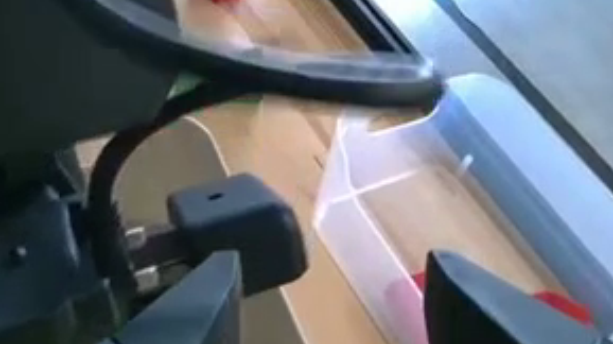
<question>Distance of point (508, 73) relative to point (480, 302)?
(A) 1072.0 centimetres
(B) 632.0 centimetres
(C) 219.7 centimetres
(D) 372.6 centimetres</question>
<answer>(C)</answer>
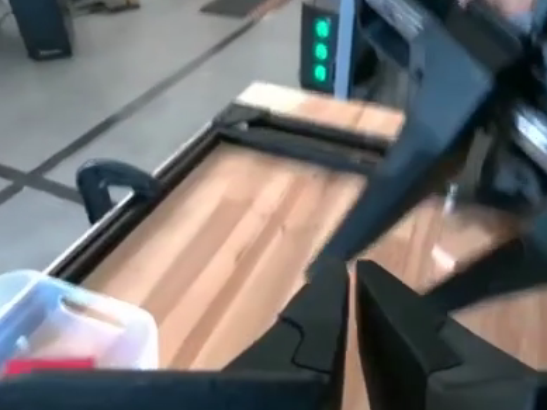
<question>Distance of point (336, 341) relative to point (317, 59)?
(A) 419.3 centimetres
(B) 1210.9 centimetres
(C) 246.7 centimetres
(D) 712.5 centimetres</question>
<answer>(C)</answer>
